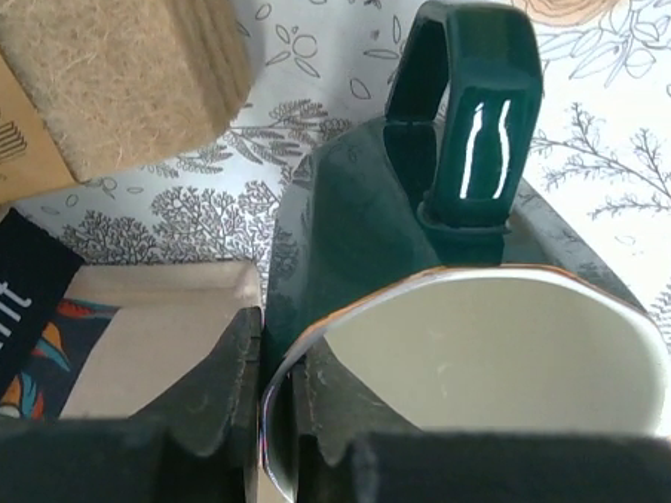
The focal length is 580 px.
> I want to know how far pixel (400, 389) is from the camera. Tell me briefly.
Its depth is about 158mm.
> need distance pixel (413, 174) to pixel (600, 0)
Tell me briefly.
They're about 106mm apart.
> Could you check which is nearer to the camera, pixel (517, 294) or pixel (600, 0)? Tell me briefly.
Pixel (517, 294) is closest.
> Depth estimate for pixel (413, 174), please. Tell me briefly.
Pixel (413, 174) sits about 129mm away.
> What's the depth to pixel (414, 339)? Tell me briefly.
Estimated at 158mm.
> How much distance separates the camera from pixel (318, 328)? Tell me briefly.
Roughly 102mm.
